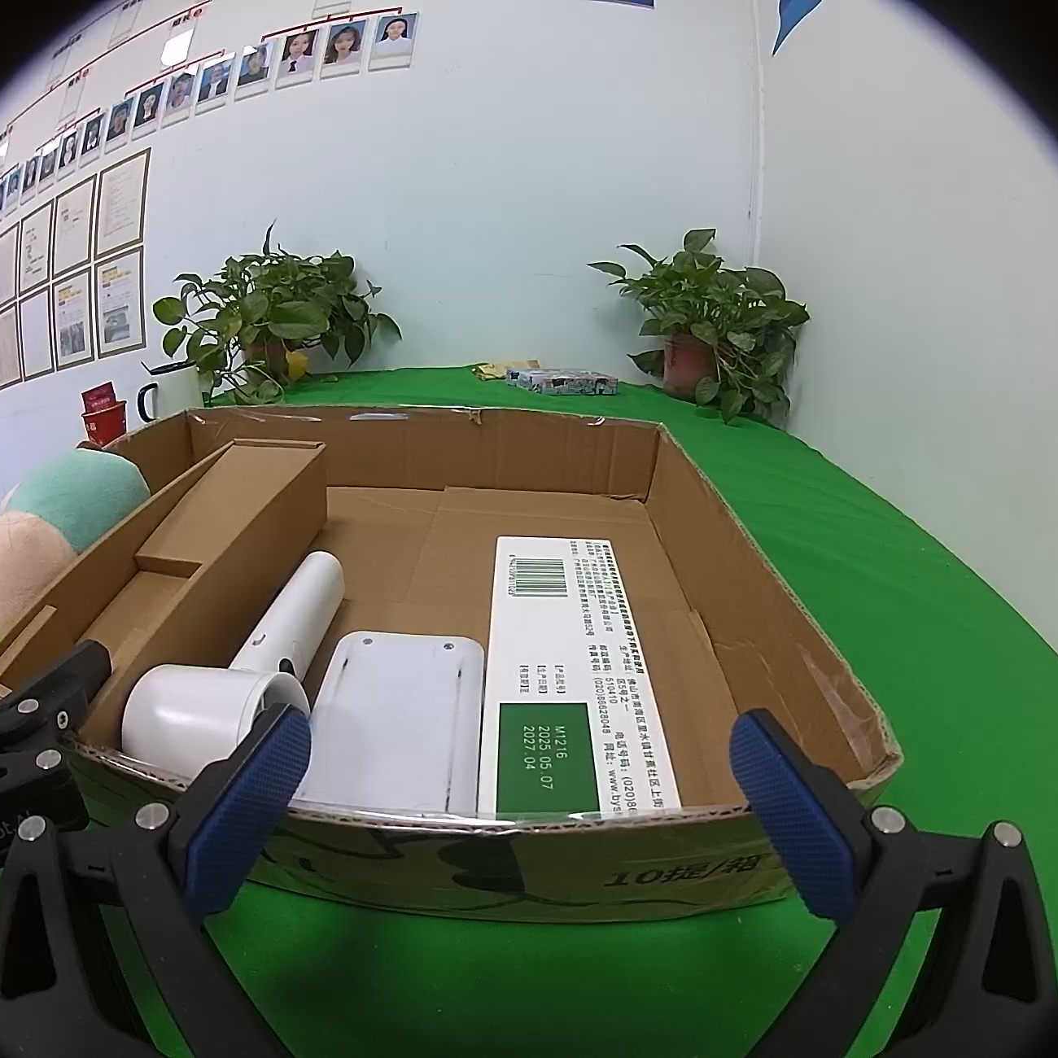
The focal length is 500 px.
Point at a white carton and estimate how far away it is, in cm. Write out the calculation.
Pixel: (564, 652)
Edge pixels: (485, 677), (649, 677)
Size in the image = 649 - 485 = 164 px
Physical size ~ 5.6 cm
Distance = focal length * physical size / size in the image = 500 * 5.6 / 164 = 17.1 cm
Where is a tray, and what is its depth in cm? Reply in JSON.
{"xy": [190, 554], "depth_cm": 20.6}
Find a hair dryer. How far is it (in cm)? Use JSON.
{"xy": [247, 676], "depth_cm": 13.1}
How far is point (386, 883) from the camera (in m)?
0.10
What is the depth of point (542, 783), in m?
0.13
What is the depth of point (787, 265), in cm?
73.2
